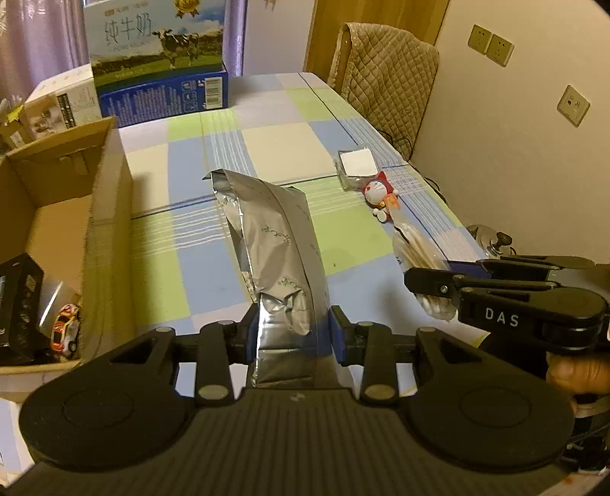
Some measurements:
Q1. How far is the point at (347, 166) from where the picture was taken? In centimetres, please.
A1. About 45.7 centimetres

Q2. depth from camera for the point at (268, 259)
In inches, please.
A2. About 5.0 inches

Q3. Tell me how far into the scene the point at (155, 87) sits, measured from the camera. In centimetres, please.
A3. About 46.1 centimetres

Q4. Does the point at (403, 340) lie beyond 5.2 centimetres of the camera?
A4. Yes

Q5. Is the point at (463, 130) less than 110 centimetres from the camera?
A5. Yes

